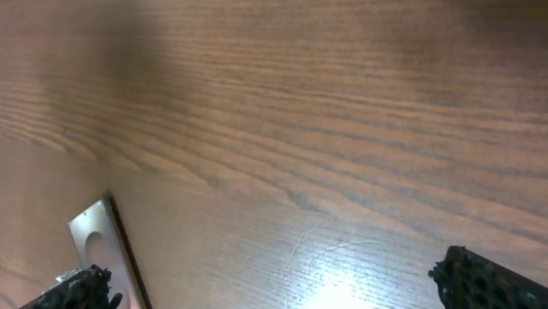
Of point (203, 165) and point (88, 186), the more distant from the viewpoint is point (88, 186).
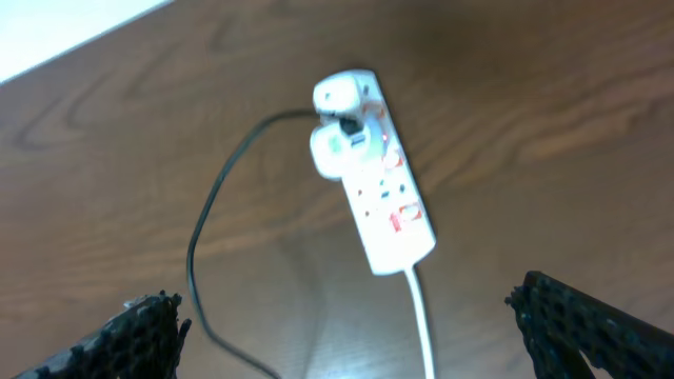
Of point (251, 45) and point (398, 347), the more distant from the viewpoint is point (251, 45).
